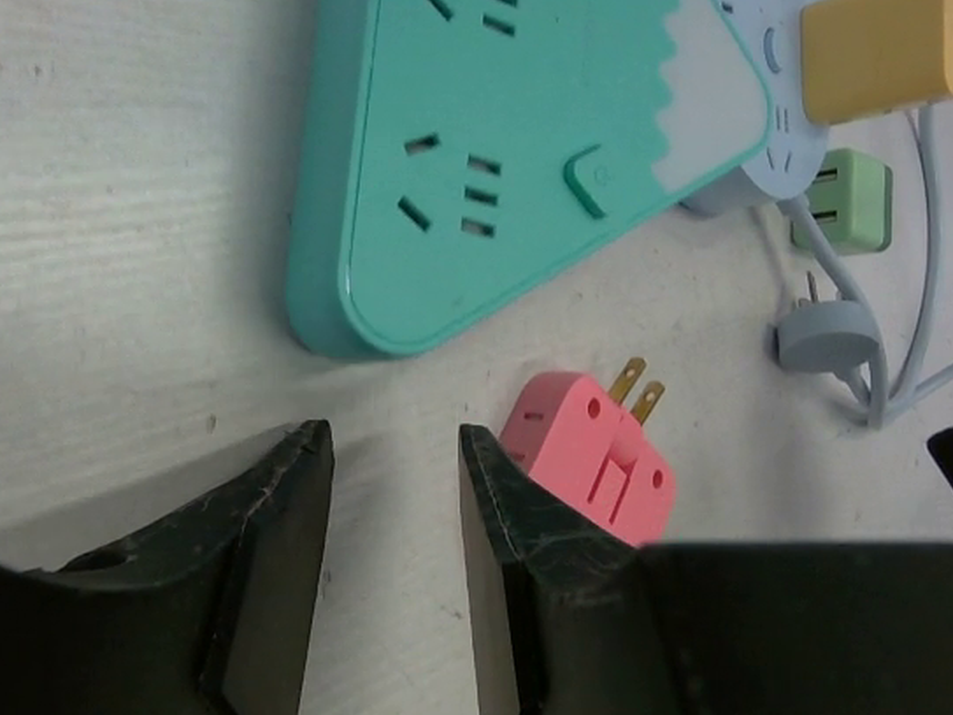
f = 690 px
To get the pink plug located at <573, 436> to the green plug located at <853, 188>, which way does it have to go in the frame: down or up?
up
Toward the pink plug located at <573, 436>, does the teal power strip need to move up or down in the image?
down
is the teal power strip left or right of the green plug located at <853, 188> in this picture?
left
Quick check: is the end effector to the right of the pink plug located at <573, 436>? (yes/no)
no
